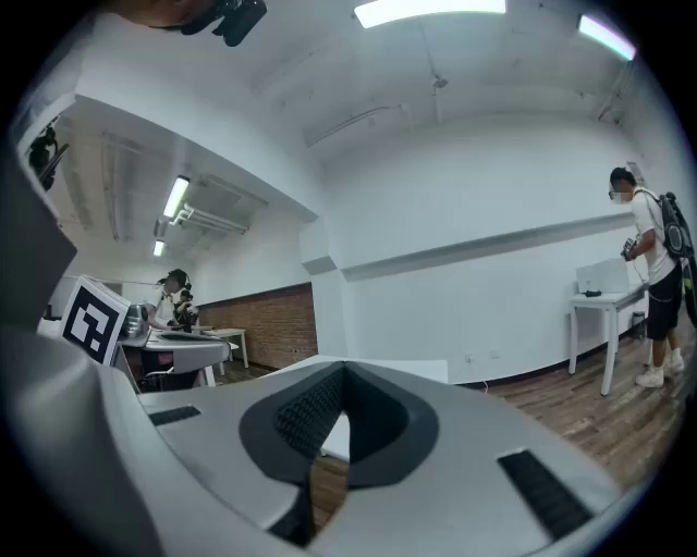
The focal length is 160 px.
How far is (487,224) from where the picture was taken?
1.18 meters

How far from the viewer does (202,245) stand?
3481mm

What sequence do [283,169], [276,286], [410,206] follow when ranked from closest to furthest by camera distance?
1. [283,169]
2. [410,206]
3. [276,286]

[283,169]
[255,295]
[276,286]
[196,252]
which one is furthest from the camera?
[196,252]

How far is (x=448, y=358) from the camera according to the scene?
4.439ft

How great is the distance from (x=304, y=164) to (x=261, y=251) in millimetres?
1549

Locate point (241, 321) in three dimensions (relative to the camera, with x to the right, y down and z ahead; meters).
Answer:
(-2.075, 0.847, 2.778)

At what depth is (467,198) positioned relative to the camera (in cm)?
125.0

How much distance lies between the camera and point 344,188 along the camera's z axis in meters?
1.78

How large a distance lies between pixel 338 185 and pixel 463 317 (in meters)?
1.96

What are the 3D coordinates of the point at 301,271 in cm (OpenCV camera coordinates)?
(-62.2, -7.9, 207.5)

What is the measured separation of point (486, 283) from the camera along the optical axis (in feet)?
4.15

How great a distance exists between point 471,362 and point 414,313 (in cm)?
74.9

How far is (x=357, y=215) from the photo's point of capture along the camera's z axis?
168.8 centimetres

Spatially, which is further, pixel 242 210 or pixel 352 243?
pixel 242 210

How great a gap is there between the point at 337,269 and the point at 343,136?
157.0 cm

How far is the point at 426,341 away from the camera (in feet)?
4.78

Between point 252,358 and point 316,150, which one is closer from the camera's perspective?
point 316,150

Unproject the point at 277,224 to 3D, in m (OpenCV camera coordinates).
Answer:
(-1.115, -0.820, 2.362)

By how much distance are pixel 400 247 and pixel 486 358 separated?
1.36 m

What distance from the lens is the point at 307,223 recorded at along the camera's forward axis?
178.1cm

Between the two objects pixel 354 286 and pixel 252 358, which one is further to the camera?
pixel 252 358

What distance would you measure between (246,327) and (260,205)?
2248 millimetres
